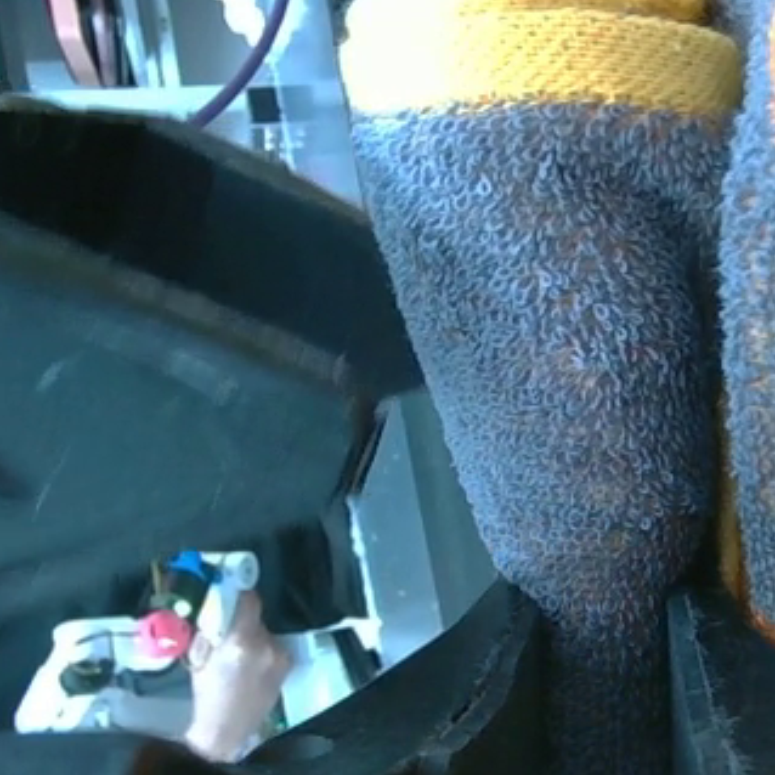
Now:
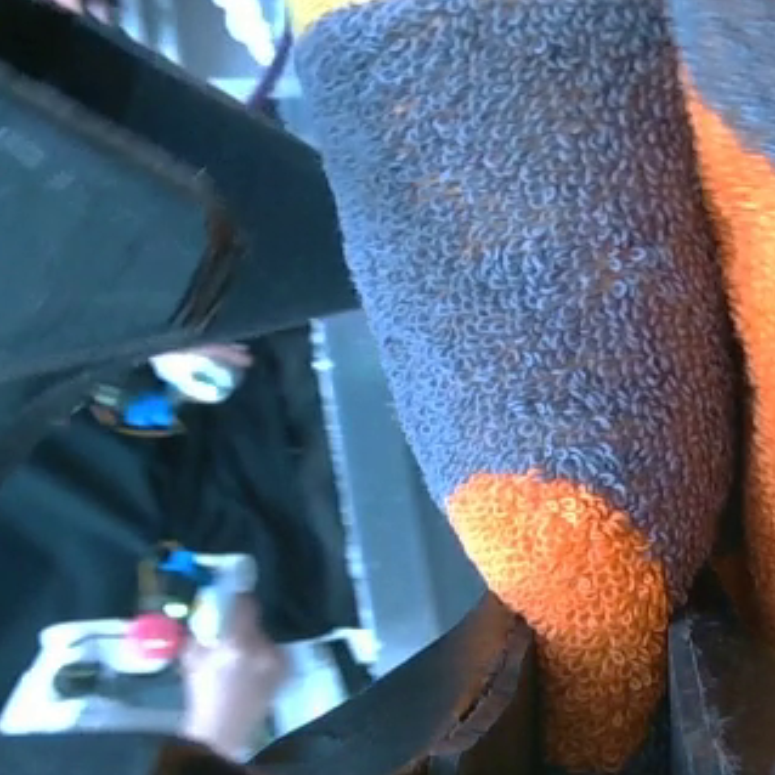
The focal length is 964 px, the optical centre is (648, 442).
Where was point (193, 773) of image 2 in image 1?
on the gripper
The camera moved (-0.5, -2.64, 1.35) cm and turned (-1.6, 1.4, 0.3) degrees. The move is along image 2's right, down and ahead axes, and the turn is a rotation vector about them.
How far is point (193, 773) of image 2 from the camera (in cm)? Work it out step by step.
In image 1: it moves with the camera, so can't triangulate
Depth: about 3.9 cm
